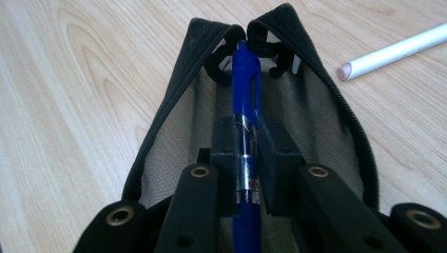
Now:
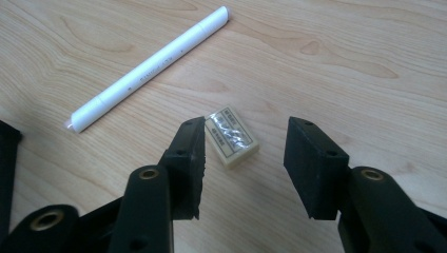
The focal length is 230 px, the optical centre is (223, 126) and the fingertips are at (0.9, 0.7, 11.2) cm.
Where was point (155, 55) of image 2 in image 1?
[431, 30]
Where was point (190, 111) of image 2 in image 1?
out of view
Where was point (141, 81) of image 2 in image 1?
[415, 51]
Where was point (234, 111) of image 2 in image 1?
out of view
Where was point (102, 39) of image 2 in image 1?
out of view
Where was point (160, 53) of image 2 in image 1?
[437, 29]
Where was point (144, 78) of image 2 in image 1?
[420, 49]
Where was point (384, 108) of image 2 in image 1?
out of view
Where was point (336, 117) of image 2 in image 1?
out of view
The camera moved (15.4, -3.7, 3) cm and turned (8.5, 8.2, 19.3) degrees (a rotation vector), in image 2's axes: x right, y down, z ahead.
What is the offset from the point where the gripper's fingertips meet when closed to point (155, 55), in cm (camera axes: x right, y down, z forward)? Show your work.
Same point in image 1: (431, 30)
Lens distortion: small
Without the rotation = (431, 30) rotated by (-8.5, -8.2, -19.3) degrees = (338, 27)
Disparity in x = 338 - 155 = 183 px
Pixels from centre = 338 - 223 = 115 px
Depth = (focal length · move right - pixels from centre · move ahead) / disparity = (230 · 15.4 - 115 · 3) / 183 = (3542 - 345) / 183 = 3197 / 183 = 17.5 cm
Right of the camera = (x - centre x) · depth / focal length = (155 - 223) · 17.5 / 230 = -5.2 cm
Down from the camera = (y - centre y) · depth / focal length = (55 - 126) · 17.5 / 230 = -5.4 cm
From the fingertips = (right, down, depth) - fingertips = (-5.2, -5.4, 17.5) - (0.9, 0.7, 11.2) = (-6.1, -6.1, 6.3) cm
Would the fingertips close on that exact spot? no
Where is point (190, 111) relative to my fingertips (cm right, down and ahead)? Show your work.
Same point in image 1: out of view, so can't triangulate
Estimated depth ≈ 15.6 cm
Right of the camera = (x - centre x) · depth / focal length = (190 - 223) · 15.6 / 230 = -2.2 cm
Down from the camera = (y - centre y) · depth / focal length = (111 - 126) · 15.6 / 230 = -1.0 cm
From the fingertips = (right, down, depth) - fingertips = (-2.2, -1.0, 15.6) - (0.9, 0.7, 11.2) = (-3.1, -1.7, 4.4) cm
Would the fingertips close on that exact spot? no
